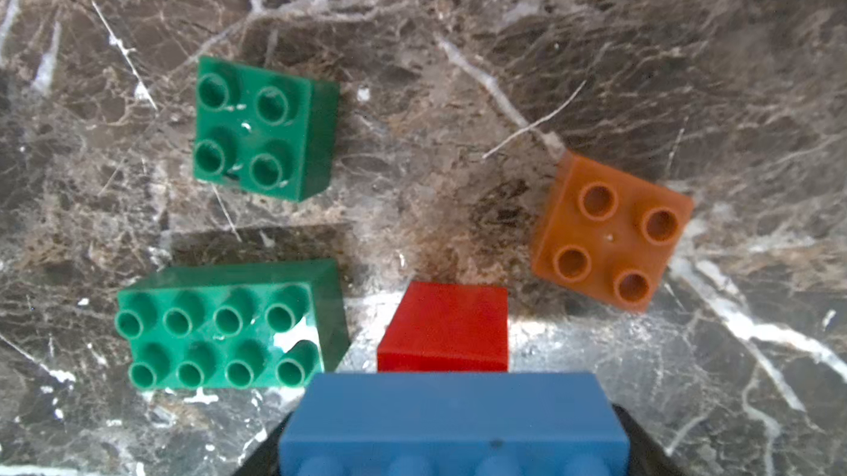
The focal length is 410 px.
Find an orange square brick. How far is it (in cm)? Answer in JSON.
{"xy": [609, 229], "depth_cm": 10.4}
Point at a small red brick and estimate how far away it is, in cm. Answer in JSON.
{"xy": [444, 328], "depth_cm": 11.0}
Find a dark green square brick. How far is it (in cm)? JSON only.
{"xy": [261, 127], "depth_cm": 10.9}
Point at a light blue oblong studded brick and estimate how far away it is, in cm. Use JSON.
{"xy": [453, 464], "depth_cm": 7.4}
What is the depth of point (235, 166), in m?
0.112
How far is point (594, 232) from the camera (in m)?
0.104
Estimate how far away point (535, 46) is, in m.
0.116
